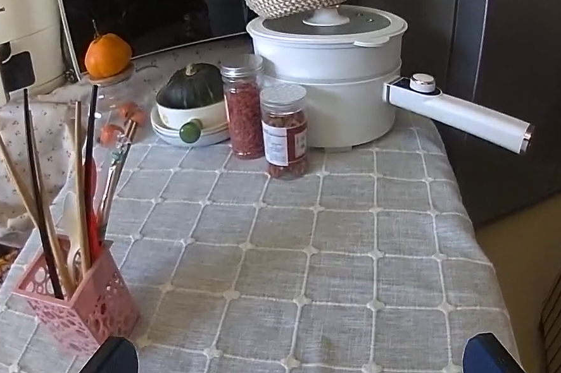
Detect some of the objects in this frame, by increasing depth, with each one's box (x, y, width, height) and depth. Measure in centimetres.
pink pen holder: [15, 246, 125, 107], 30.2 cm
glass jar: [260, 83, 48, 95], 45.1 cm
white electric pot: [247, 5, 284, 147], 45.9 cm
glass jar: [220, 54, 44, 105], 47.9 cm
orange fruit: [84, 33, 49, 47], 51.5 cm
dark green pumpkin: [156, 63, 68, 46], 56.0 cm

